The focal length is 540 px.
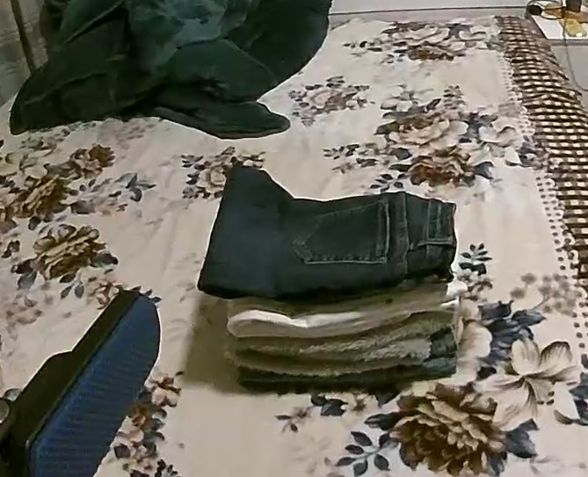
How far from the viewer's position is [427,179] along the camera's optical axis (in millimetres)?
1078

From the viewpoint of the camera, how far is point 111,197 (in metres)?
1.17

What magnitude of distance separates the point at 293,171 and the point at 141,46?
1.775ft

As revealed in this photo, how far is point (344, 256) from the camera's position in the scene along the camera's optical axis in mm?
675

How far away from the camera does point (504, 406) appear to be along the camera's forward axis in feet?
2.28

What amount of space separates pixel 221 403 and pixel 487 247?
518 mm

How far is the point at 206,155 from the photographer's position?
124.4 cm

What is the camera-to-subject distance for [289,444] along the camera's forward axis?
723 millimetres

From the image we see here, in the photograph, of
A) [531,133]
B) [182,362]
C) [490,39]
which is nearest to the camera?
[182,362]

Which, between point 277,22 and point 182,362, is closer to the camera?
point 182,362

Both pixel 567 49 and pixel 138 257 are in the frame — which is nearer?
pixel 138 257

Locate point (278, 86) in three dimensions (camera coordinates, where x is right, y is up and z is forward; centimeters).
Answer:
(-4.8, 41.6, 146.1)

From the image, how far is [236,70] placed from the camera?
4.494 ft

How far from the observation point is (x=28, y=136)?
141.6 centimetres

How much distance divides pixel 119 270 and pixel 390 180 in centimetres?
57.4

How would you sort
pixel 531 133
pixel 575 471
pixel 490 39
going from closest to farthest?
pixel 575 471 < pixel 531 133 < pixel 490 39

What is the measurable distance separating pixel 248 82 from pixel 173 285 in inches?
25.50

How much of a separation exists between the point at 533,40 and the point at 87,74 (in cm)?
134.5

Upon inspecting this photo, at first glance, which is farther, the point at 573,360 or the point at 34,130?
the point at 34,130

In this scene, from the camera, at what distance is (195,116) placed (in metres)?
1.34

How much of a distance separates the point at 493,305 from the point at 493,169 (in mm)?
366

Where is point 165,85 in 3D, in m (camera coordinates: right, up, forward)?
(-0.343, 0.386, 1.355)

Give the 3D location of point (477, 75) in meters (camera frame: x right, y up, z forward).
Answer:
(0.496, 0.438, 1.364)
